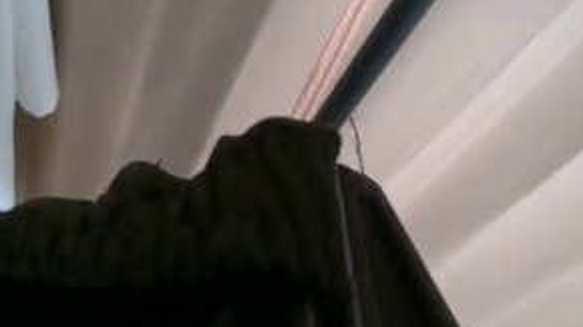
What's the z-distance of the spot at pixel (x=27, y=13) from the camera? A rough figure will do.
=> 56 cm
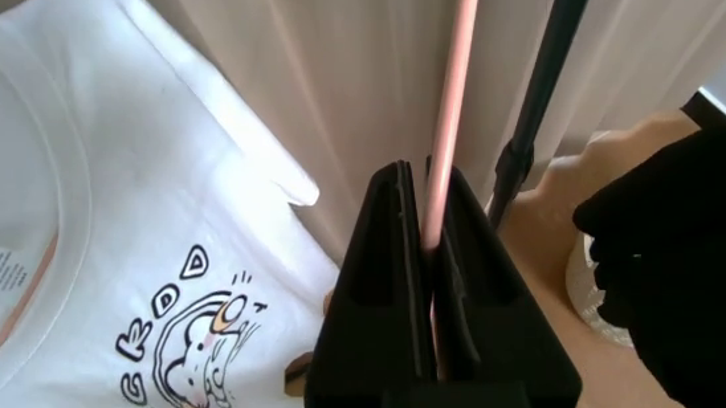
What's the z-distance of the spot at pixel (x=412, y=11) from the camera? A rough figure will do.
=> 45 cm
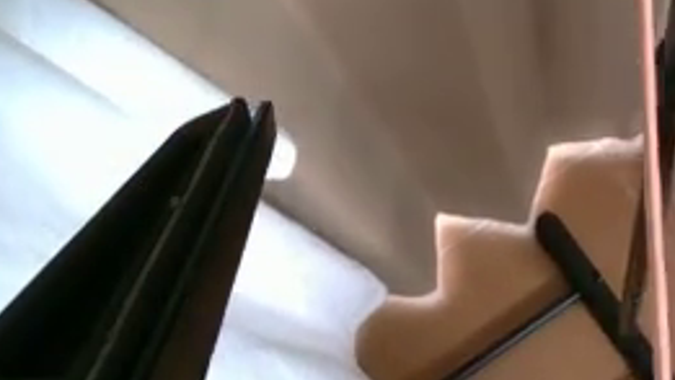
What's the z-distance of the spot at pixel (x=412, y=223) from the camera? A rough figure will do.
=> 104 cm
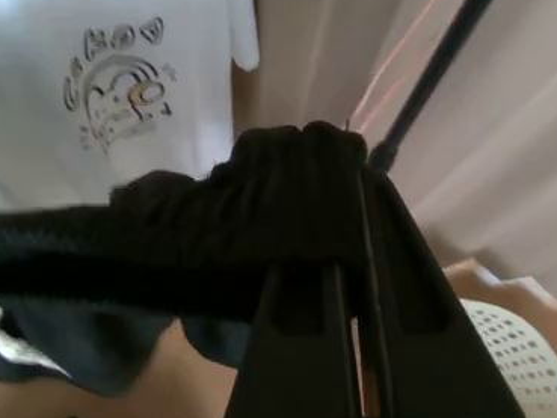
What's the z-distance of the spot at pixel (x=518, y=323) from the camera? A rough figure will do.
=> 107 cm
